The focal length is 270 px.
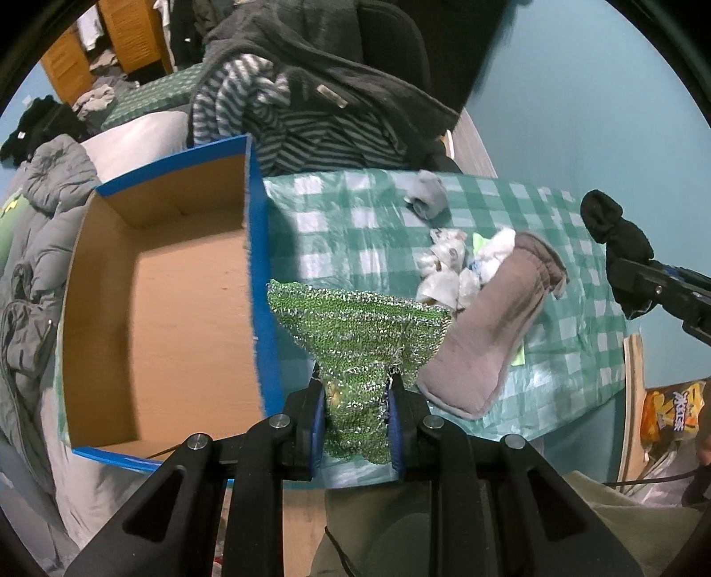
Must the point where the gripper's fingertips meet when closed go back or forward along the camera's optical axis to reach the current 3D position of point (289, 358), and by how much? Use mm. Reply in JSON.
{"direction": "forward", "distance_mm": 145}

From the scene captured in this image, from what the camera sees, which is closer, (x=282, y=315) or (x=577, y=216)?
(x=282, y=315)

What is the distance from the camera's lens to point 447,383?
0.254 meters

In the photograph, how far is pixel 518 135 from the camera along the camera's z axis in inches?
23.66

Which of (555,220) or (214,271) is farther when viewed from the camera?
(555,220)

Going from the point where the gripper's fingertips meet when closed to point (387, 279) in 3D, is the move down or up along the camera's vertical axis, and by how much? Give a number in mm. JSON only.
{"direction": "up", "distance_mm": 57}

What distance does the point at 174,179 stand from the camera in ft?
0.807

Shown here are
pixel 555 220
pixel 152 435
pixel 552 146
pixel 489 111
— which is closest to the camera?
pixel 152 435

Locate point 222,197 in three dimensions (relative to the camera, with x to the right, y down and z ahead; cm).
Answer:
(-16.7, -13.0, 30.1)

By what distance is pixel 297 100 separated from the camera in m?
0.376

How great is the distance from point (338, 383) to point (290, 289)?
37 millimetres

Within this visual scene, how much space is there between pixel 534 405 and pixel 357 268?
0.289m

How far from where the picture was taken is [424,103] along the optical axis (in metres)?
0.391

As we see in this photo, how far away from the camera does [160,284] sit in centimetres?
28.5

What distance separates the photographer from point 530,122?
1.730 ft

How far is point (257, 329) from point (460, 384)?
0.202 meters

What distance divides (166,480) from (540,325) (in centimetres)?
40.1

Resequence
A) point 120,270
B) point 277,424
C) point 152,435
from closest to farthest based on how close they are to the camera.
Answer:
point 277,424 → point 152,435 → point 120,270

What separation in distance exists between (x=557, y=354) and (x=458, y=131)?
1073 millimetres

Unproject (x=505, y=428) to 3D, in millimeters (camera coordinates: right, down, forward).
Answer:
(183, 156, 265)

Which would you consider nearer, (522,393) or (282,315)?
(282,315)

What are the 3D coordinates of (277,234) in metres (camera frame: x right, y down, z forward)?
(-0.093, -0.079, 0.317)

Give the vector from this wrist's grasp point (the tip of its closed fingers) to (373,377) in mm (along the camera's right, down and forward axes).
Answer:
(7, -6, -35)

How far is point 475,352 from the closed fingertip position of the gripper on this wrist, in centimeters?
17.3

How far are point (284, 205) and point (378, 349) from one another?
28.8cm

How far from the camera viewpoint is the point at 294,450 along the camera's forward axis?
0.229 ft

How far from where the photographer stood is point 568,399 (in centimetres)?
27.8
